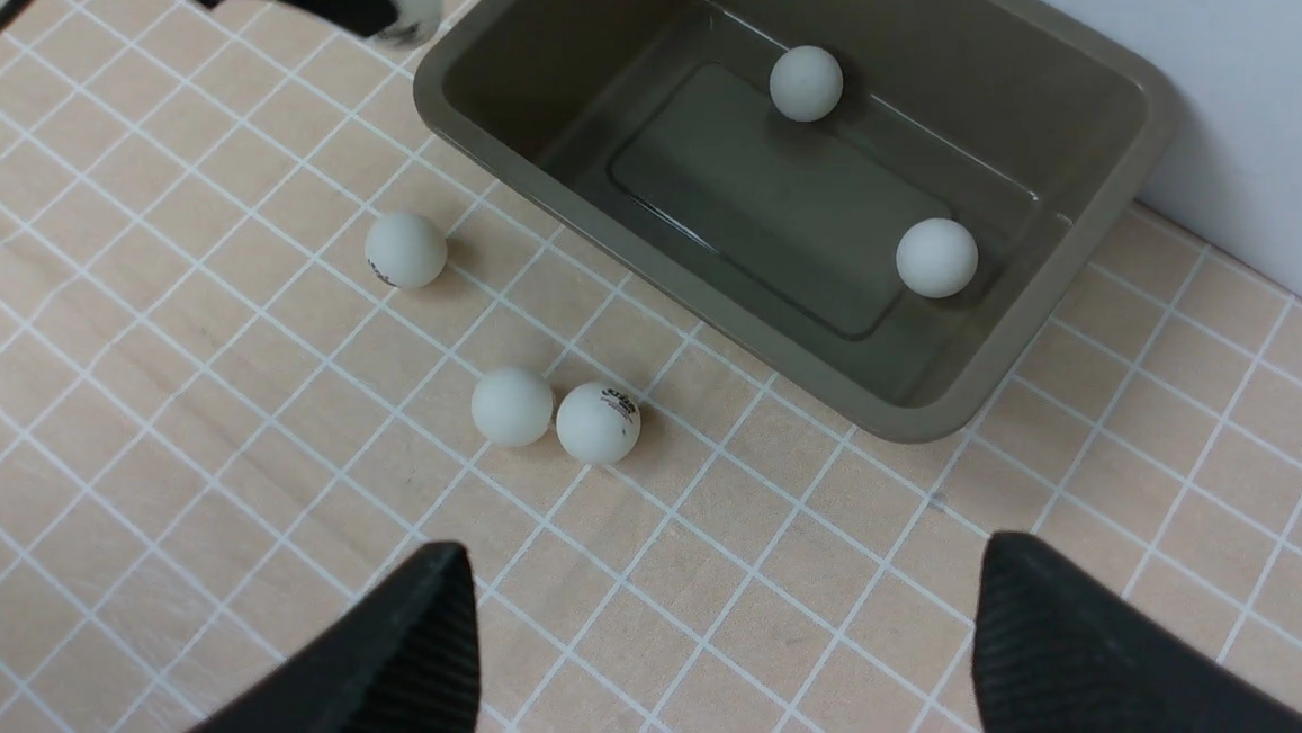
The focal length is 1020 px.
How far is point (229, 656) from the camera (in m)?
0.471
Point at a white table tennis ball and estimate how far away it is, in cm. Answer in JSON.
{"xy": [936, 256], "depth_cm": 51.1}
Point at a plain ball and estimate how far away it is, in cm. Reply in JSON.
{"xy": [406, 250], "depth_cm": 51.2}
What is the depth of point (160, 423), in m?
0.515
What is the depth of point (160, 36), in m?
0.612
